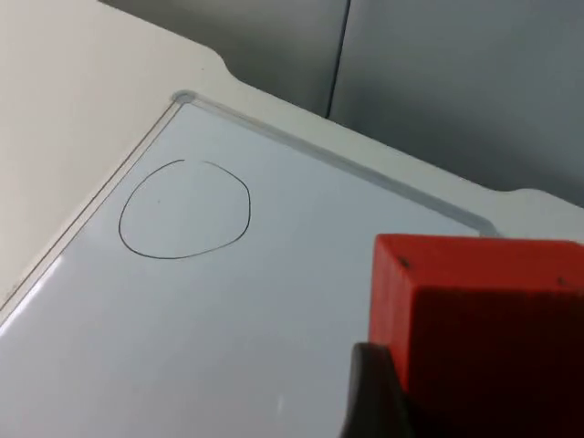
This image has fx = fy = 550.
[request] Can you estimate how wide the drawn circle actually is? (in cm) Format: JSON
[reply] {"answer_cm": 13.0}
[request] Between the red cube and the drawn circle, what's closest to the camera? Format: JSON
[reply] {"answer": "red cube"}
[request] What distance separates the drawn circle at pixel (x=183, y=210) from the red cube at pixel (x=484, y=329)? (in cm) Format: JSON
[reply] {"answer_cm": 50.3}
